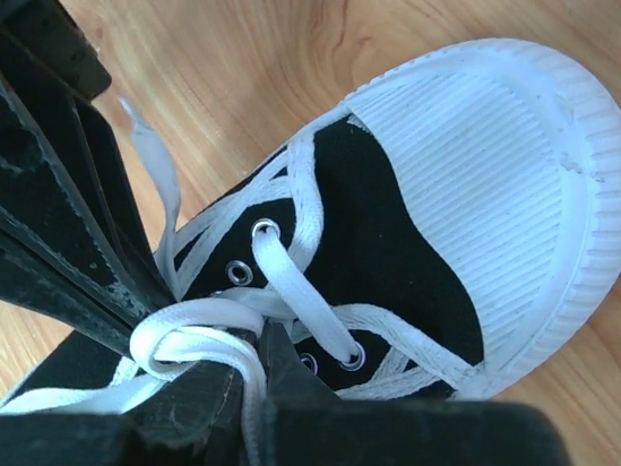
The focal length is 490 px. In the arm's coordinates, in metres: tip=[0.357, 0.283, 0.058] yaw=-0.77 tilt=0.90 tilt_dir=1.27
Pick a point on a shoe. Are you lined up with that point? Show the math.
Shoe: at (506, 182)
Spot straight below the gripper: (259, 327)
Gap right in the picture: about 0.068 m
Gap up in the picture: about 0.041 m
Picture right, in the arm's axes = (cos(yaw), sin(yaw)) = (cos(-0.77), sin(-0.77)) = (0.718, -0.696)
Picture up, in the arm's axes = (-sin(yaw), cos(yaw)) = (0.696, 0.718)
Move = gap right * picture right + gap up * picture up = 0.068 * (0.718, -0.696) + 0.041 * (0.696, 0.718) = (0.077, -0.018) m
Goal = tip + move = (0.357, 0.283) + (0.077, -0.018) = (0.434, 0.265) m
Distance to move = sqrt(0.077^2 + (-0.018)^2) = 0.079 m
Lined up (within 0.02 m)? 0.079 >= 0.02, so no
